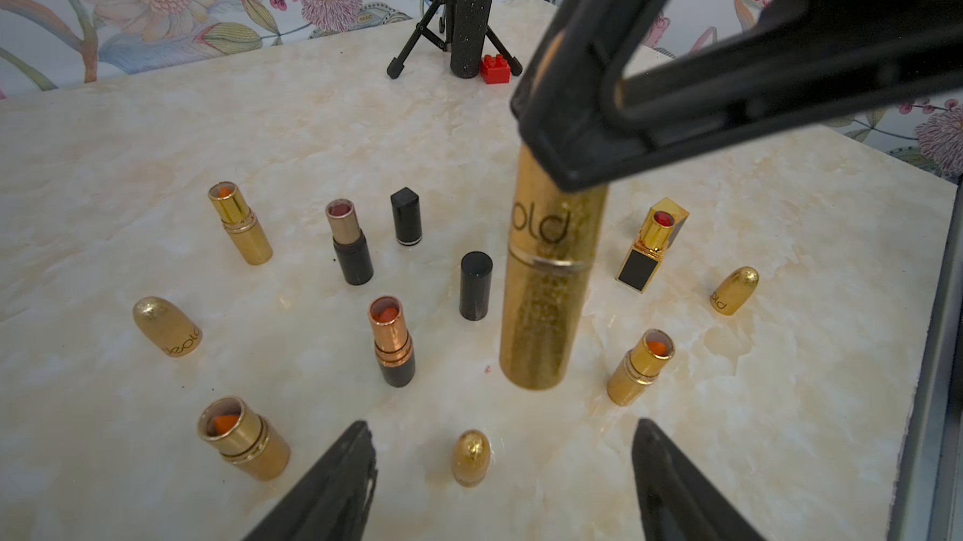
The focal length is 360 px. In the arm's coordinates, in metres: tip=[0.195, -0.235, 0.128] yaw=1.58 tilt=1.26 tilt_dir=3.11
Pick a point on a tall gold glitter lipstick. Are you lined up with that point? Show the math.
Tall gold glitter lipstick: at (543, 279)
Going straight down, the gripper lands at: (480, 528)
Error right in the picture ≈ 0.004 m
Error up in the picture ≈ 0.017 m
Picture right, in the arm's axes = (cos(yaw), sin(yaw)) = (cos(1.58), sin(1.58)) = (-0.009, 1.000)
Picture up, in the arm's axes = (-sin(yaw), cos(yaw)) = (-1.000, -0.009)
Move = error right × picture right + error up × picture up = 0.004 × (-0.009, 1.000) + 0.017 × (-1.000, -0.009) = (-0.017, 0.004) m
Target = tip + move = (0.195, -0.235) + (-0.017, 0.004) = (0.178, -0.231) m
Distance to move = √((-0.017)² + 0.004²) = 0.017 m
Lined up (within 0.02 m)? 0.017 < 0.02, so yes
